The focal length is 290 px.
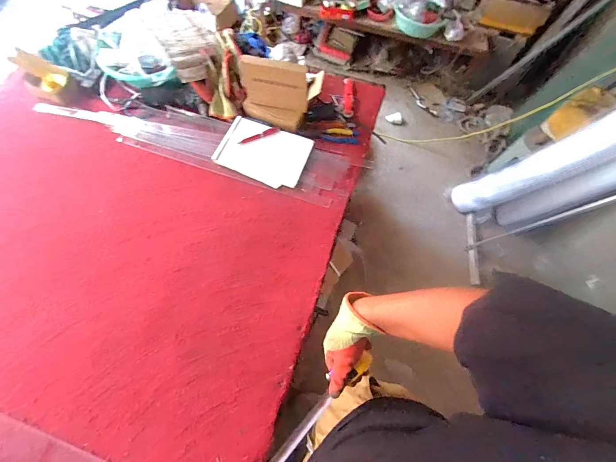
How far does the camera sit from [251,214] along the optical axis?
0.814 m

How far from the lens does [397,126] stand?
2122 mm

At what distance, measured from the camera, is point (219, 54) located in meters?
0.908

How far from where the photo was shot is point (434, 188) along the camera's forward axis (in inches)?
75.99

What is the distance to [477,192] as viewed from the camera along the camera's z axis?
1804 mm

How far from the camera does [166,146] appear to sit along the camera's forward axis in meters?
0.908

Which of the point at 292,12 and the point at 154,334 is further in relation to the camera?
the point at 292,12

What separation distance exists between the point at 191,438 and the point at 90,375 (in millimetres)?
266

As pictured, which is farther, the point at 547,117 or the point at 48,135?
the point at 547,117

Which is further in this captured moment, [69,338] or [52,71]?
[52,71]

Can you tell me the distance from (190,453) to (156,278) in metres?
0.388

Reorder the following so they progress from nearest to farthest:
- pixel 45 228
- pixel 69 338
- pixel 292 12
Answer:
pixel 69 338 → pixel 45 228 → pixel 292 12

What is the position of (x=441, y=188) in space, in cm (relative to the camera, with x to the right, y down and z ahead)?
(89.0, -28.4, 192.8)

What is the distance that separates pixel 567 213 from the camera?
4.908 ft

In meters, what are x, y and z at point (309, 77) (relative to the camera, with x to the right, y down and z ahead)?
(0.006, -0.481, 0.909)

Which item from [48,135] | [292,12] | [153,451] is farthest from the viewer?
[292,12]

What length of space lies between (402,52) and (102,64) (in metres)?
2.054

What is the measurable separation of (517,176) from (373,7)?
1503mm

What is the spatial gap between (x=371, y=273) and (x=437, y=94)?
4.997 feet

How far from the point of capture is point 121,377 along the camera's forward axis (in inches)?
25.06

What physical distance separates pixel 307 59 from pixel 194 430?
264.6 cm

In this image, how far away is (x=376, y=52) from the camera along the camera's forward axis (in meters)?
2.330

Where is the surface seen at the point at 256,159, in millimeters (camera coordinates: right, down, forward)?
(-155, -215, 867)
